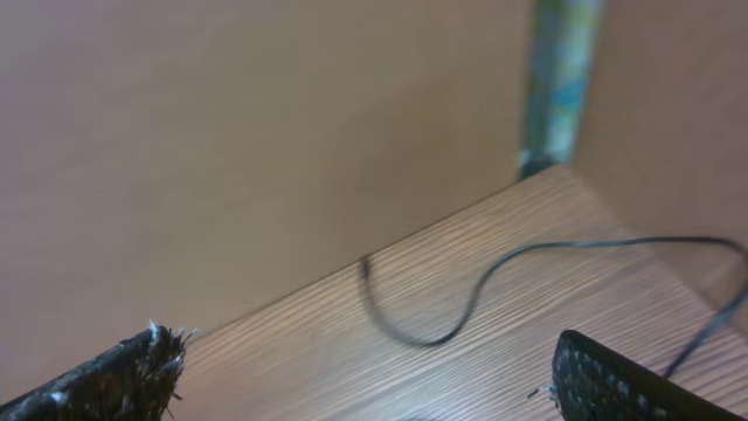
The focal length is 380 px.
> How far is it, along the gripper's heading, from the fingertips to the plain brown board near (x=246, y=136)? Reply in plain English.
That'd be 25.4 cm.
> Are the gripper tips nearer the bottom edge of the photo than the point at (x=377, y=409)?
No.
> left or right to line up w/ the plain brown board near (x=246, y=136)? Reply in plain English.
It's left for the plain brown board near (x=246, y=136).
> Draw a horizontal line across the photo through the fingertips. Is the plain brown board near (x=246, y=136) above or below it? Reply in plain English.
In the photo, the plain brown board near (x=246, y=136) is above the fingertips.
